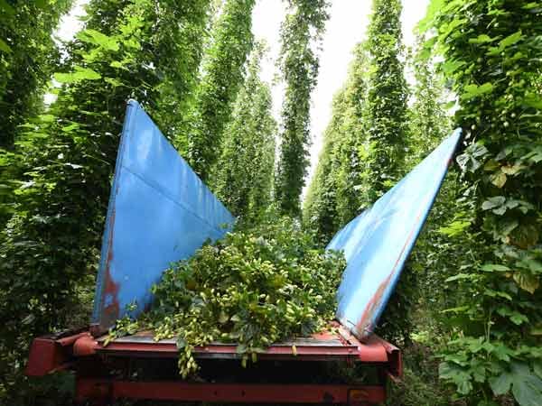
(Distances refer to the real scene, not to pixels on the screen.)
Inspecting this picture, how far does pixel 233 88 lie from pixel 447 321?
7.06m

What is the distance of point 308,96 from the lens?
10.5 metres

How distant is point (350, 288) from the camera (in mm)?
2553

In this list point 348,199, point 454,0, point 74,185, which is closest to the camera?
point 454,0

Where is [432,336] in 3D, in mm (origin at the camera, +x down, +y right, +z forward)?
(2131, 2578, 4426)

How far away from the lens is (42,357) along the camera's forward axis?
1424 millimetres

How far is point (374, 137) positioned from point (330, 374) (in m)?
3.80

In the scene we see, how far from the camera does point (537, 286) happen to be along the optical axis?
149 cm

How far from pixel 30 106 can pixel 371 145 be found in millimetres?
5719

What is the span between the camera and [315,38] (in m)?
10.5

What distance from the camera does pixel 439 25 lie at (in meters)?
2.19

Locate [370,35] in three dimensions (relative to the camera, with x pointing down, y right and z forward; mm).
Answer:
(-3200, 1906, 5285)

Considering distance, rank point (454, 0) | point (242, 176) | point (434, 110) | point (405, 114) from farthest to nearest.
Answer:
point (242, 176)
point (434, 110)
point (405, 114)
point (454, 0)

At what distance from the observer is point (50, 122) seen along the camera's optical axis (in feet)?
8.41

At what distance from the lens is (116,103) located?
2.67 m

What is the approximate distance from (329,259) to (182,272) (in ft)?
6.75

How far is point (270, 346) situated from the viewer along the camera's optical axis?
5.34 ft

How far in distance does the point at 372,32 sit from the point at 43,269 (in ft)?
20.1

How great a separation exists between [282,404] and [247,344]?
106 cm

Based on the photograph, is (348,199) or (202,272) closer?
(202,272)

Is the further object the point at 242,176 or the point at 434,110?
the point at 242,176

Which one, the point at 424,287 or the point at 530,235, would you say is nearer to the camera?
the point at 530,235

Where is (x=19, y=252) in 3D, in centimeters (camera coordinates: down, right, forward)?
(38, -192, 211)
